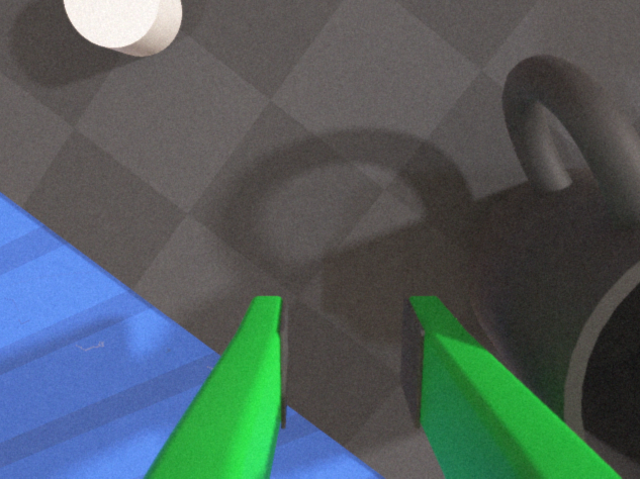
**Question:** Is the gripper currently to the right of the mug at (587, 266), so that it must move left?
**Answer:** Nope.

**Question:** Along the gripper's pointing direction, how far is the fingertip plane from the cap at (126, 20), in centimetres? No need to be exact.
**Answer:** 3 centimetres.

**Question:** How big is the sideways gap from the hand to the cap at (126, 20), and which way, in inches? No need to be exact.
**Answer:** Left: 2 inches.

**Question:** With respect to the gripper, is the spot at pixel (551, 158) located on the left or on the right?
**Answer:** Right.

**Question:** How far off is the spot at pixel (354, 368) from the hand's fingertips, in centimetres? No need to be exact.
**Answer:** 5 centimetres.

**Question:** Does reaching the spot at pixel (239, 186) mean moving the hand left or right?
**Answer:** Left.

